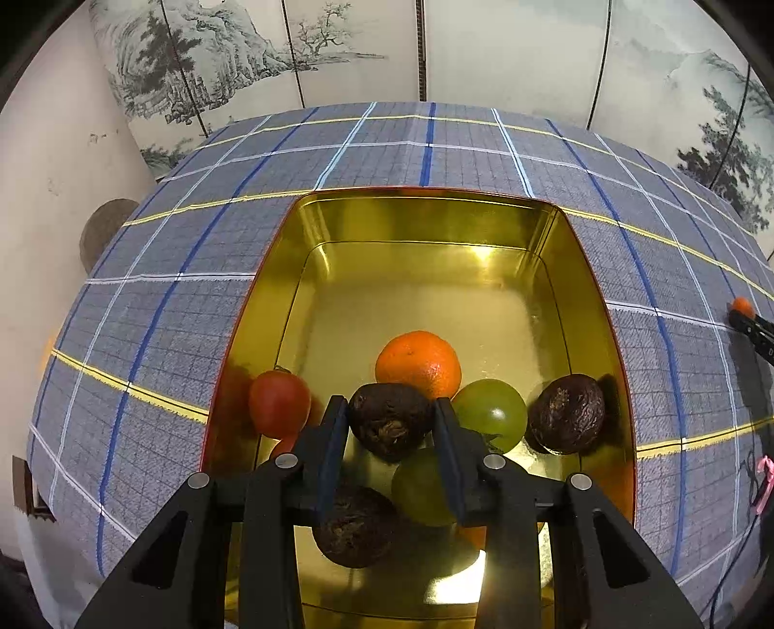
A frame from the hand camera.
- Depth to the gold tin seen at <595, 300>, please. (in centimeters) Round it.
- 12 cm
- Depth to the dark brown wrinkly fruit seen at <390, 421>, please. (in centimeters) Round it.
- 10 cm
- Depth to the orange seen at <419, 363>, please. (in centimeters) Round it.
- 13 cm
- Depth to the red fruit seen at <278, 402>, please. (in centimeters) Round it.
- 13 cm
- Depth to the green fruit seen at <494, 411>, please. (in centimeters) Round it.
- 12 cm
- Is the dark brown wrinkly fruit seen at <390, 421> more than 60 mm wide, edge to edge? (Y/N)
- N
